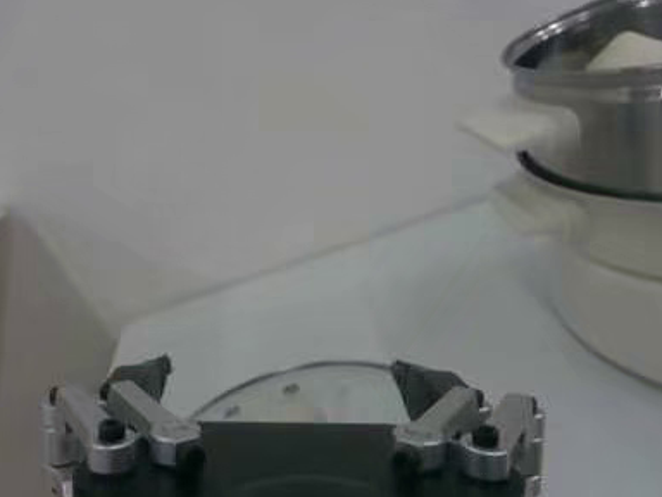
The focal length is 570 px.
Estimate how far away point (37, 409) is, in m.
0.81
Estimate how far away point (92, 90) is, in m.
0.65
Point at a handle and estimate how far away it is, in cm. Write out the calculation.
Pixel: (521, 125)
Edges: (461, 125), (578, 125)
Span in the image = 578 - 461 = 117 px
True span: about 7.7 cm
Distance from the camera = focal length * true span / span in the image = 570 * 7.7 / 117 = 37.5 cm
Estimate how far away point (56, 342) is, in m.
0.77
